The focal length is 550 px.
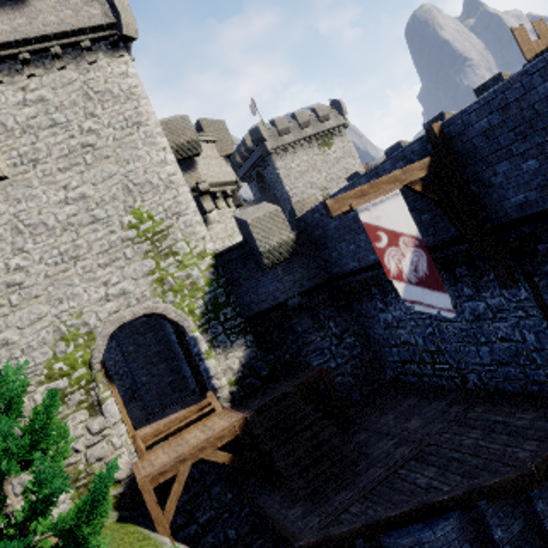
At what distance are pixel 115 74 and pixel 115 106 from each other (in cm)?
129

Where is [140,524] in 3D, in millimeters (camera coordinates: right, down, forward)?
(-3379, 6517, 16881)

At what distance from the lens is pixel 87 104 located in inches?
785

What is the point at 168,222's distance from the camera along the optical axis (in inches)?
799

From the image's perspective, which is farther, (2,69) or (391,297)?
(2,69)

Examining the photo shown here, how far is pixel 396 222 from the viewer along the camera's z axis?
10.7m

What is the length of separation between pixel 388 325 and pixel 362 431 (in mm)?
3528

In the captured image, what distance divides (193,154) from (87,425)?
462 inches

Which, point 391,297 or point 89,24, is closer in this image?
point 391,297

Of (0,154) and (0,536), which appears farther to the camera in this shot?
(0,154)

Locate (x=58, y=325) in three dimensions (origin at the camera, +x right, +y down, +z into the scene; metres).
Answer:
(-6.59, 1.38, 19.01)

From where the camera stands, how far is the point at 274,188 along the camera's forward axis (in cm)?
5877

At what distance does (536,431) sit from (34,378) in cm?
1449

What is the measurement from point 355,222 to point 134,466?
976 centimetres

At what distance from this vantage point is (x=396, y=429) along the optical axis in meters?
16.1

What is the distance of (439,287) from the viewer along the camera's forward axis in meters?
10.8

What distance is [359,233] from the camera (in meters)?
17.0

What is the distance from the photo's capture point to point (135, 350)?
27.1 meters

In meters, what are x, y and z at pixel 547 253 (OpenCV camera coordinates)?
(5.86, -0.43, 11.07)

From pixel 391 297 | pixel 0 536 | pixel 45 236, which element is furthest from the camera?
pixel 45 236

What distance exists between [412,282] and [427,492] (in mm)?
4666

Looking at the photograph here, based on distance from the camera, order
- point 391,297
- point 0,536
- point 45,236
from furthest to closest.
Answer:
point 45,236
point 391,297
point 0,536

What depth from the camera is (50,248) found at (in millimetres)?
19156
